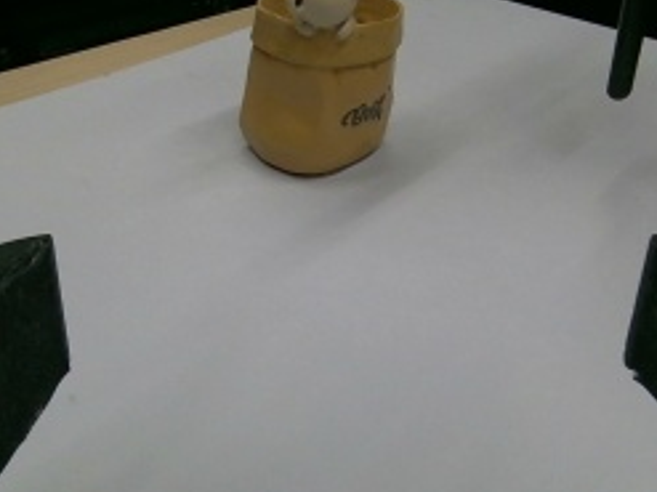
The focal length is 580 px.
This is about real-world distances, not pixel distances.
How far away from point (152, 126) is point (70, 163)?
0.192ft

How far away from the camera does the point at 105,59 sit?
1.512ft

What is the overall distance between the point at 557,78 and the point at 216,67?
0.837 feet

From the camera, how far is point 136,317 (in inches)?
8.49

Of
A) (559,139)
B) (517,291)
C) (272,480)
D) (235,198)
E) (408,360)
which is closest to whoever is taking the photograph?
(272,480)

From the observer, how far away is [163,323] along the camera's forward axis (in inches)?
8.47

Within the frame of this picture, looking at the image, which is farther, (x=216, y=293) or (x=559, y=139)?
(x=559, y=139)

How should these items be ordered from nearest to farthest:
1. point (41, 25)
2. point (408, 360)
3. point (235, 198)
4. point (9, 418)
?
point (9, 418) < point (408, 360) < point (235, 198) < point (41, 25)

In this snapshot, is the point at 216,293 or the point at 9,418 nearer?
the point at 9,418

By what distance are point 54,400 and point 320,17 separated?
0.185 meters

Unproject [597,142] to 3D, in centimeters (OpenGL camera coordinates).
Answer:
(16.6, 6.4, -36.4)

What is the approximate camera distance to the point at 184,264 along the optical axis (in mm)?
242

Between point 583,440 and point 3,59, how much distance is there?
3.944ft

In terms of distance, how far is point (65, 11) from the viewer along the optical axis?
3.760 feet

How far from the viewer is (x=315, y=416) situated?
0.617 ft

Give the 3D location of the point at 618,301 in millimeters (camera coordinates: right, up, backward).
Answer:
(122, -24, -246)

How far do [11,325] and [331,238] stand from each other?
0.195 m

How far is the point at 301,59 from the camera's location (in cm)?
26.9

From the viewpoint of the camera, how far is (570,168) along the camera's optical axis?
1.100ft

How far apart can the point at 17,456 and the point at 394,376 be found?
12.4 cm

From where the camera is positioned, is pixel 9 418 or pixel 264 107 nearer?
pixel 9 418

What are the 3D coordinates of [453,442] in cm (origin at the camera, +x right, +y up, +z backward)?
(4.0, -6.3, -18.4)

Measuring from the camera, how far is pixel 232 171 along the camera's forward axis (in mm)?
305
